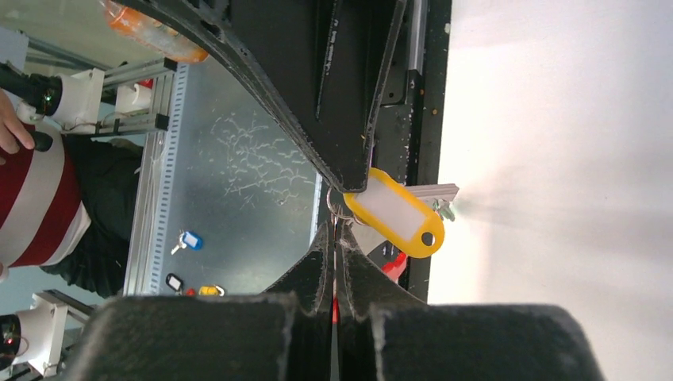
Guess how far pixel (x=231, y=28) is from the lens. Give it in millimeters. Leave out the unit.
99

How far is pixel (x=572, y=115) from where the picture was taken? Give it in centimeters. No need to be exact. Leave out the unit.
32

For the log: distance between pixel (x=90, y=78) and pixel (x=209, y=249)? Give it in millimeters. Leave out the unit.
555

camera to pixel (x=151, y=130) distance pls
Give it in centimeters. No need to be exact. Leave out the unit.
68

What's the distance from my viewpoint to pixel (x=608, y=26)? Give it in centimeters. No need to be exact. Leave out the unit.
31

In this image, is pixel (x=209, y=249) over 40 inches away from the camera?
No.

